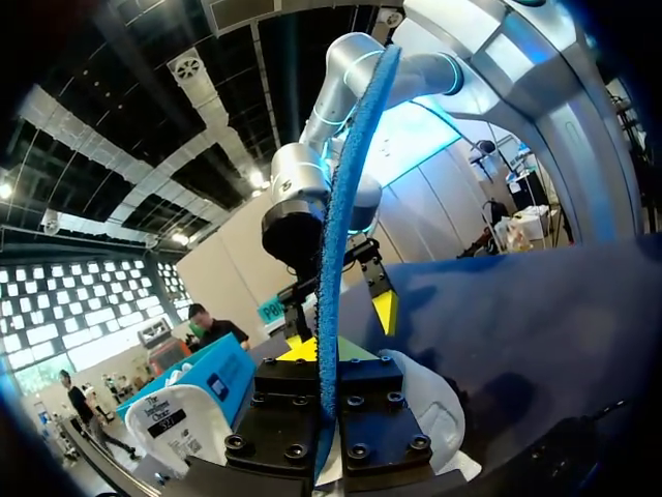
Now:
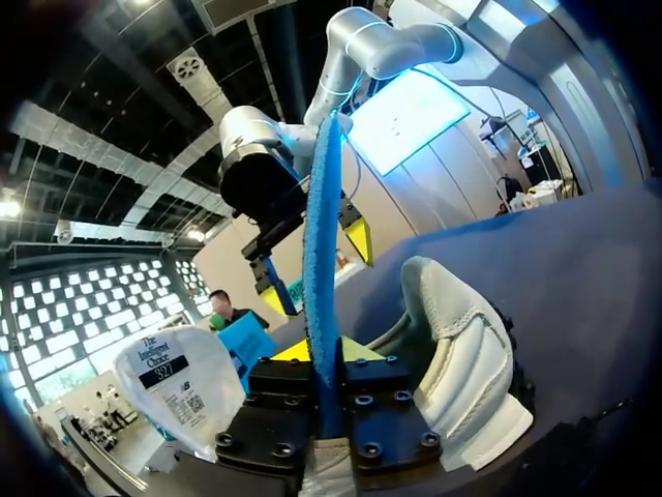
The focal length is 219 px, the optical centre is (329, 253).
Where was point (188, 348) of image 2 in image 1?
[185, 403]
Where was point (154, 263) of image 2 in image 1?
[137, 263]
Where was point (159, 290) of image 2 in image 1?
[140, 291]
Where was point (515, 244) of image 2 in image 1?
[493, 294]
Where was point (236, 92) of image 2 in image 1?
[232, 98]
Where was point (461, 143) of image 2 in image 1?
[450, 166]
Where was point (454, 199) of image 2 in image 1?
[439, 221]
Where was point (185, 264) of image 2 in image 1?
[167, 267]
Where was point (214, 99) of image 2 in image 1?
[209, 103]
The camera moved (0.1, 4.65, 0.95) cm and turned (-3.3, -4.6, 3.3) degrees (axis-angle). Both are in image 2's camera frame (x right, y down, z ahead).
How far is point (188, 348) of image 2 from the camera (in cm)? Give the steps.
Same point in image 1: (185, 403)
Lens distortion: too large to triangulate
Estimated depth ≈ 10.8 cm
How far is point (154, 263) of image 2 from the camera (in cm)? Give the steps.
Same point in image 1: (137, 263)
Lens distortion: too large to triangulate
Estimated depth ≈ 632.1 cm
